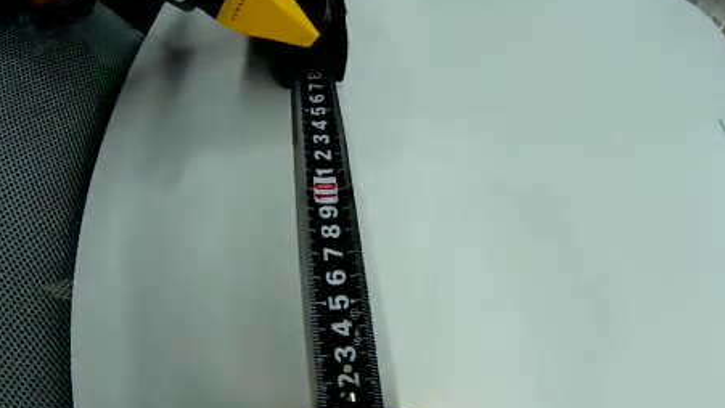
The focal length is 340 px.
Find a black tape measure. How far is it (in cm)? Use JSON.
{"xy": [349, 407], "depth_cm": 10.7}
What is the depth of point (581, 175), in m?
0.161
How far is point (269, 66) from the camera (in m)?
0.194
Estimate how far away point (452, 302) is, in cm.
14.2
